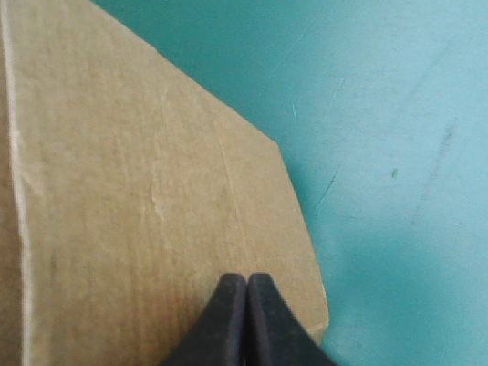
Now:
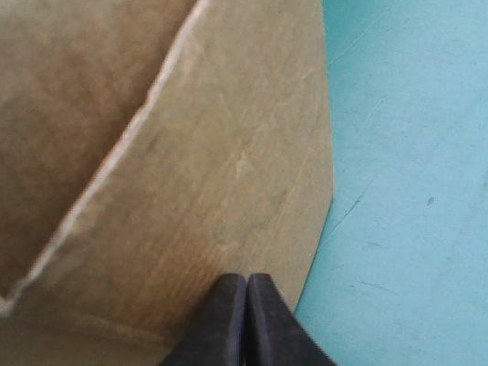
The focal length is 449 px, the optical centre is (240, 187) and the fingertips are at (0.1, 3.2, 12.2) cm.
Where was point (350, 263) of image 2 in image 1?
[332, 236]
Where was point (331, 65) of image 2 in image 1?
[295, 46]
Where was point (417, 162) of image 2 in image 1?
[380, 137]
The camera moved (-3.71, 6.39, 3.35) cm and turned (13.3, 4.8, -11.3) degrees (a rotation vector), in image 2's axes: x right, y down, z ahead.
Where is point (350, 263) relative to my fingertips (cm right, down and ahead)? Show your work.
In image 1: (332, 236)
Lens distortion: small
Without the rotation = (332, 236) rotated by (-13.3, -4.8, 11.3) degrees = (275, 359)
Disparity in y = 359 − 263 = 96 px
Pixels from centre = 359 − 187 = 172 px
Depth = (focal length × move down − pixels from centre × move ahead) / disparity = (449 × 6.39 − 172 × 3.35) / 96 = (2869.11 − 576.2) / 96 = 2292.91 / 96 = 23.9 cm
Right of the camera = (x − centre x) × depth / focal length = (350 − 240) × 23.9 / 449 = 5.9 cm
Down from the camera = (y − centre y) × depth / focal length = (263 − 187) × 23.9 / 449 = 4.0 cm
From the fingertips = (right, down, depth) − fingertips = (5.9, 4.0, 23.9) − (0.1, 3.2, 12.2) = (5.8, 0.8, 11.7) cm
Between the fingers? no
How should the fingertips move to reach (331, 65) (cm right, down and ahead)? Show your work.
In image 1: (295, 46)
Lens distortion: small
Without the rotation = (295, 46) rotated by (-13.3, -4.8, 11.3) degrees = (271, 164)
Disparity in y = 164 − 65 = 99 px
Pixels from centre = 164 − 187 = -23 px
Depth = (focal length × move down − pixels from centre × move ahead) / disparity = (449 × 6.39 − (-23) × 3.35) / 99 = (2869.11 − (-77.05)) / 99 = 2946.16 / 99 = 29.8 cm
Right of the camera = (x − centre x) × depth / focal length = (331 − 240) × 29.8 / 449 = 6.0 cm
Down from the camera = (y − centre y) × depth / focal length = (65 − 187) × 29.8 / 449 = -8.1 cm
From the fingertips = (right, down, depth) − fingertips = (6.0, -8.1, 29.8) − (0.1, 3.2, 12.2) = (5.9, -11.3, 17.6) cm
Between the fingers? no
